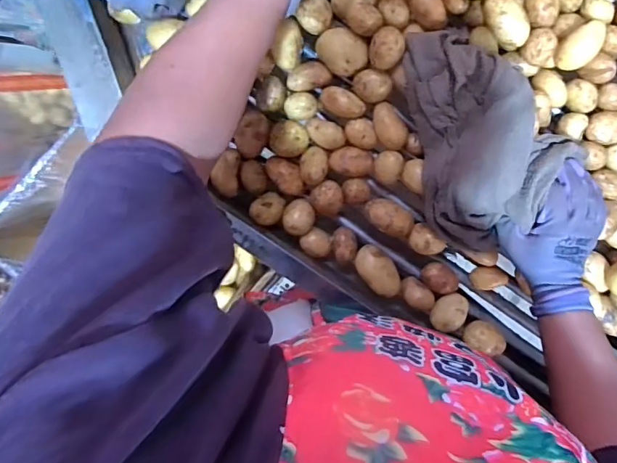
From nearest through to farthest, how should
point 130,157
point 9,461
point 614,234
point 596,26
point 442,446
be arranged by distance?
point 9,461 → point 442,446 → point 130,157 → point 596,26 → point 614,234

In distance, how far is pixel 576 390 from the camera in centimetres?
40.5

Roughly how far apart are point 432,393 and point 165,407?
0.504ft

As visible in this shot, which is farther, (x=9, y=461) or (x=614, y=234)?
(x=614, y=234)

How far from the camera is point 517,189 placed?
0.43m

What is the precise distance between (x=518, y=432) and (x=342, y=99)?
13.84 inches

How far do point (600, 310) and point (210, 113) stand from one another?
452 mm

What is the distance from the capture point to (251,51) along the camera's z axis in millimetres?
366

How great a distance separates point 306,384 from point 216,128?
0.19 metres

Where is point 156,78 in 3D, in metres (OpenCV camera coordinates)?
(-0.102, -0.110, 0.338)

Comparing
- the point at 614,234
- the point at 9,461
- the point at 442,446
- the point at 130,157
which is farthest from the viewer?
the point at 614,234

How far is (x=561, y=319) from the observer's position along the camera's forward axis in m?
0.43

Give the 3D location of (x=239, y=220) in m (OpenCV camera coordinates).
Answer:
(-0.068, -0.016, 0.525)

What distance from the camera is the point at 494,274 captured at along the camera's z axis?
519mm

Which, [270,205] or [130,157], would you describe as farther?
[270,205]

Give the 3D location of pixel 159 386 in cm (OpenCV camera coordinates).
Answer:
(-6.4, 6.8, 24.3)

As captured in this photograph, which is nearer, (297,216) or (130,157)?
(130,157)

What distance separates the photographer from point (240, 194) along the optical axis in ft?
1.80

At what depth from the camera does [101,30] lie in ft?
1.68

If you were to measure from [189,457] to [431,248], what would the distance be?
34.7 cm

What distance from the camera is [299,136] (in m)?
0.51

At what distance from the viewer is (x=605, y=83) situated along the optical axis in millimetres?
434

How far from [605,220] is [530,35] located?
0.21 meters
